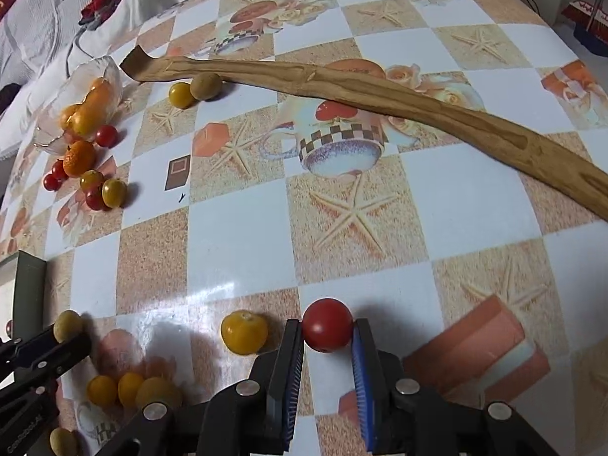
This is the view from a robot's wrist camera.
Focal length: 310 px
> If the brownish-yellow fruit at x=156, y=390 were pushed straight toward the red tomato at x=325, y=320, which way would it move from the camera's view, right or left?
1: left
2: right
2: right
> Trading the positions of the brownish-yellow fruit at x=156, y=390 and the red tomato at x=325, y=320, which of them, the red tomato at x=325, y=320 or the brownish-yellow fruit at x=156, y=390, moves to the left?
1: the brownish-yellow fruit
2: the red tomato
2: the red tomato
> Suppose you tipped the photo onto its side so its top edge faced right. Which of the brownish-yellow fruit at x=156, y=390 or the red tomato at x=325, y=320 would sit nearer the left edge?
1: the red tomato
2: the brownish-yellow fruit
2: the brownish-yellow fruit
